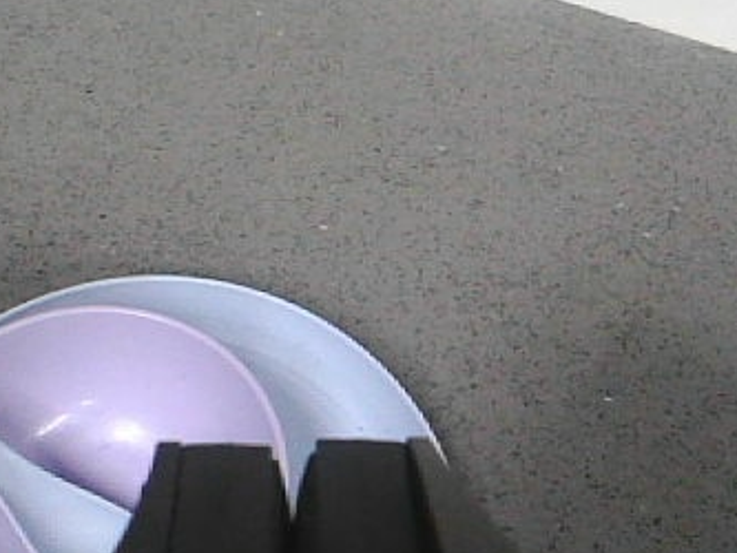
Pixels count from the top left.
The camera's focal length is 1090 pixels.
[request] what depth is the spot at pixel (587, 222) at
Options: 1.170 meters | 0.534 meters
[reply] 0.534 meters
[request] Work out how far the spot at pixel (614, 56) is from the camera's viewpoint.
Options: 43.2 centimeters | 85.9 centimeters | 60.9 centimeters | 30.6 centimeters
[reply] 60.9 centimeters
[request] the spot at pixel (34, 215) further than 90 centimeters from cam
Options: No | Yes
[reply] No
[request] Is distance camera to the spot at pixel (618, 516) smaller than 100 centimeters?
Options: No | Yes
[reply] Yes
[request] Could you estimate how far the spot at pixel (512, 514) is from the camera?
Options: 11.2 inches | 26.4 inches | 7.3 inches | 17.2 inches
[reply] 17.2 inches
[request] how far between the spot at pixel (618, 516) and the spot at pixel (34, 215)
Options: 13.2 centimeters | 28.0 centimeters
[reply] 28.0 centimeters
